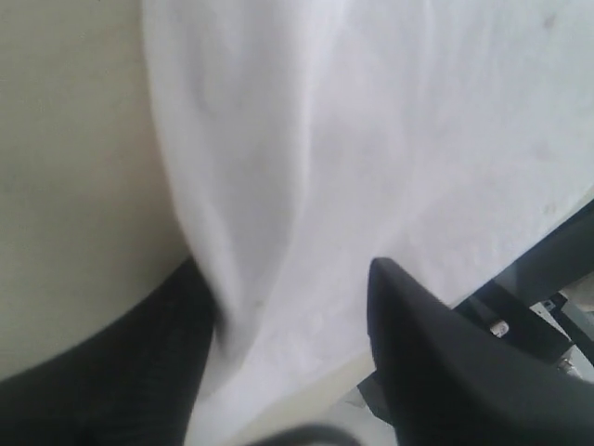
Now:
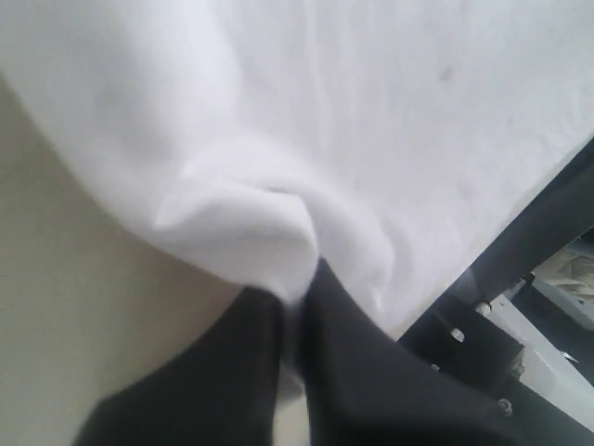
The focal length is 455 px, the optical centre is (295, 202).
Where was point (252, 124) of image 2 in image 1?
[357, 26]
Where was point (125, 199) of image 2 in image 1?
[226, 80]
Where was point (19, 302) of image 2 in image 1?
[112, 168]
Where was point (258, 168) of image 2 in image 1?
[355, 77]
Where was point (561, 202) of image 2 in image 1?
out of view
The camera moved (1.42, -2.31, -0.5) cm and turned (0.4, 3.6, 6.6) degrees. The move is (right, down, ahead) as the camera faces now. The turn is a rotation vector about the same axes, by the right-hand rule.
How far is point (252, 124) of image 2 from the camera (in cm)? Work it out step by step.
Match in image 1: (357, 26)
Lens distortion: small
With the camera's turn undone = (357, 26) rotated by (-0.4, -3.6, -6.6) degrees = (308, 26)
Disparity in y = 26 - 124 = -98 px
Pixels from centre = 26 - 202 = -176 px
Depth = (focal length · move down - pixels from centre · move ahead) / disparity = (455 · (-2.31) - (-176) · (-0.5)) / (-98) = (-1051.05 - 88) / (-98) = -1139.05 / (-98) = 11.6 cm
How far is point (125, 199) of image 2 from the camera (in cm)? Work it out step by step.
Match in image 1: (226, 80)
Lens distortion: small
With the camera's turn undone = (226, 80) rotated by (-0.4, -3.6, -6.6) degrees = (183, 92)
Disparity in y = 92 - 199 = -107 px
Pixels from centre = 92 - 202 = -110 px
Depth = (focal length · move down - pixels from centre · move ahead) / disparity = (455 · (-2.31) - (-110) · (-0.5)) / (-107) = (-1051.05 - 55) / (-107) = -1106.05 / (-107) = 10.3 cm
